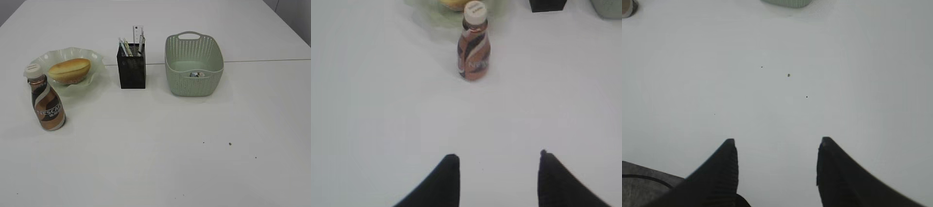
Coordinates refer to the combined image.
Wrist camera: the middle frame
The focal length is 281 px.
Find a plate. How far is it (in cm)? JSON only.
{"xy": [425, 4], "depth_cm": 58.1}
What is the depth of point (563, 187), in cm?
8.9
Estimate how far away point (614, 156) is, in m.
0.495
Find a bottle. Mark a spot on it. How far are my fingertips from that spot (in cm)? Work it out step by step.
Where the fingertips would meet: at (499, 173), depth ≈ 12.0 cm
Bottle: at (473, 49), depth ≈ 45.0 cm
Forward = object depth - fingertip depth = 45.0 - 12.0 = 33.0 cm
Right of the fingertips ≈ -3.5 cm
Down from the fingertips ≈ -11.3 cm
Straight-line distance = sqrt(forward^2 + right^2 + down^2) = sqrt(33.0^2 + (-3.5)^2 + (-11.3)^2) = 35.1 cm
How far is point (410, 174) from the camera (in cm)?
45.3
